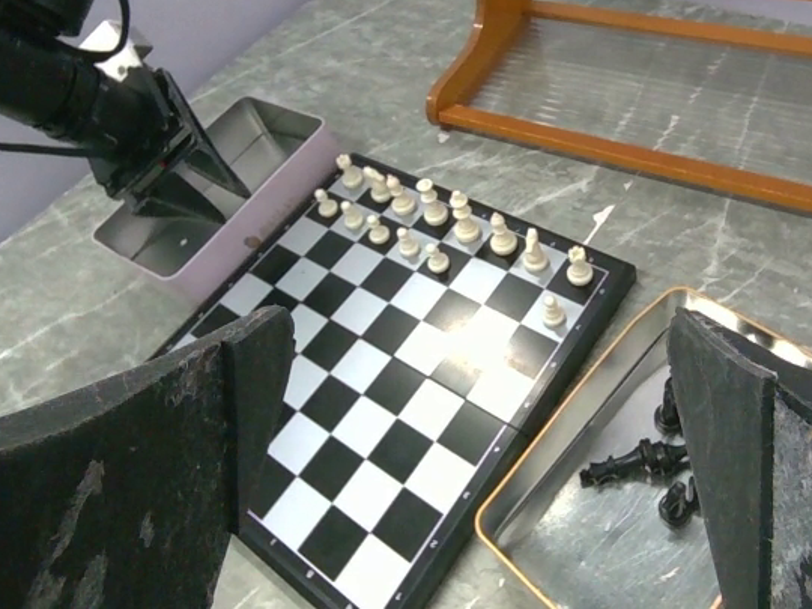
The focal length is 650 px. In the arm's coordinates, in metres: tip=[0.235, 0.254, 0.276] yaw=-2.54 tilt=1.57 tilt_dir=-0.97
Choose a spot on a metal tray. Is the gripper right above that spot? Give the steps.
Metal tray: at (582, 540)
Spot straight below the gripper: (584, 593)
Offset right in the picture ≈ 0.001 m
Offset up in the picture ≈ 0.027 m
Picture right, in the arm's axes = (cos(yaw), sin(yaw)) = (cos(-2.54), sin(-2.54)) = (-0.824, -0.566)
Picture up, in the arm's axes = (-sin(yaw), cos(yaw)) = (0.566, -0.824)
Move = offset right × picture right + offset up × picture up = 0.001 × (-0.824, -0.566) + 0.027 × (0.566, -0.824) = (0.014, -0.023) m
New position = tip + move = (0.235, 0.254) + (0.014, -0.023) = (0.249, 0.231) m
Distance to move = √(0.014² + (-0.023)²) = 0.027 m
Lined up (within 0.02 m)? 0.027 ≥ 0.02, so no
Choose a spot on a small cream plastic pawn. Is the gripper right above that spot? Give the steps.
Small cream plastic pawn: at (533, 256)
Spot straight below the gripper: (584, 593)
Offset right in the picture ≈ -0.018 m
Offset up in the picture ≈ 0.209 m
Picture right, in the arm's axes = (cos(yaw), sin(yaw)) = (cos(-2.54), sin(-2.54)) = (-0.824, -0.566)
Picture up, in the arm's axes = (-sin(yaw), cos(yaw)) = (0.566, -0.824)
Move = offset right × picture right + offset up × picture up = -0.018 × (-0.824, -0.566) + 0.209 × (0.566, -0.824) = (0.133, -0.162) m
New position = tip + move = (0.235, 0.254) + (0.133, -0.162) = (0.368, 0.092) m
Distance to move = √(0.133² + (-0.162)²) = 0.210 m
Lined up (within 0.02 m)? 0.210 ≥ 0.02, so no
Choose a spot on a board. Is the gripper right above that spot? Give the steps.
Board: at (436, 369)
Spot straight below the gripper: (584, 593)
Offset right in the picture ≈ -0.087 m
Offset up in the picture ≈ 0.134 m
Picture right, in the arm's axes = (cos(yaw), sin(yaw)) = (cos(-2.54), sin(-2.54)) = (-0.824, -0.566)
Picture up, in the arm's axes = (-sin(yaw), cos(yaw)) = (0.566, -0.824)
Move = offset right × picture right + offset up × picture up = -0.087 × (-0.824, -0.566) + 0.134 × (0.566, -0.824) = (0.148, -0.061) m
New position = tip + move = (0.235, 0.254) + (0.148, -0.061) = (0.383, 0.193) m
Distance to move = √(0.148² + (-0.061)²) = 0.160 m
Lined up (within 0.02 m)? 0.160 ≥ 0.02, so no
